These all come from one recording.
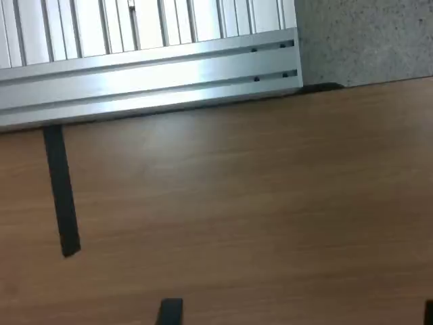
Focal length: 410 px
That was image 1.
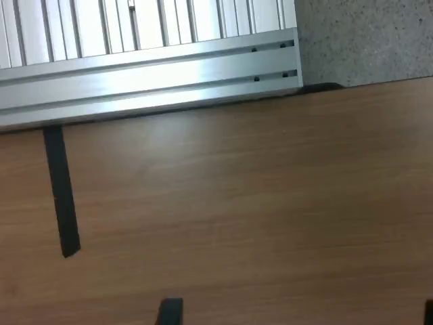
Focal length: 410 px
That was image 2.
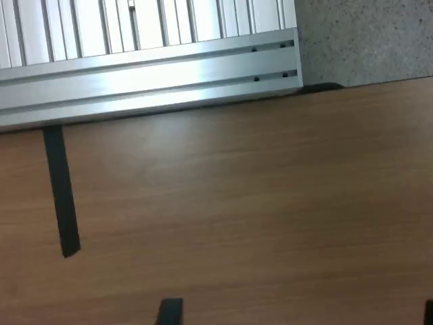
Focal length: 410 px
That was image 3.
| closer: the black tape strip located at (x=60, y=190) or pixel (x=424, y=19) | the black tape strip located at (x=60, y=190) |
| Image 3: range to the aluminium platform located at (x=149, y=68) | 18.1 inches |
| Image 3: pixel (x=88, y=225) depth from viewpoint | 19.9 inches |
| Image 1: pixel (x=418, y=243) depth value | 19.3 inches |
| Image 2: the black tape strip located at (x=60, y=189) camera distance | 19.9 inches |
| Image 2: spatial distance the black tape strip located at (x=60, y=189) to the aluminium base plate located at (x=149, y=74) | 7.0 inches |
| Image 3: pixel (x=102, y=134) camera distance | 19.7 inches |
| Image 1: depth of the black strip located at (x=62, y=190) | 19.9 inches |
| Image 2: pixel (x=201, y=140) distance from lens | 19.5 inches |
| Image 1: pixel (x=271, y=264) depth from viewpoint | 19.6 inches |
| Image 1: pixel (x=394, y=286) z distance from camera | 19.4 inches |
